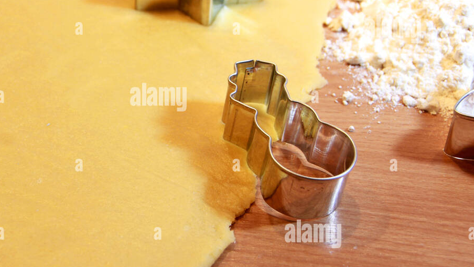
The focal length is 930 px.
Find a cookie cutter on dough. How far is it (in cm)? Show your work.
Pixel: (290, 145)
Endpoints: (235, 65), (333, 211)
Size in the image = √((333 − 235)² + (211 − 65)²) = 176 px
True size ≈ 6.8 cm
Distance = focal length × true size / size in the image = 930 × 6.8 / 176 = 35.9 cm
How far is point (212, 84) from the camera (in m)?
0.392
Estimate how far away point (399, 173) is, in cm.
36.3
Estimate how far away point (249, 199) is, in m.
0.349
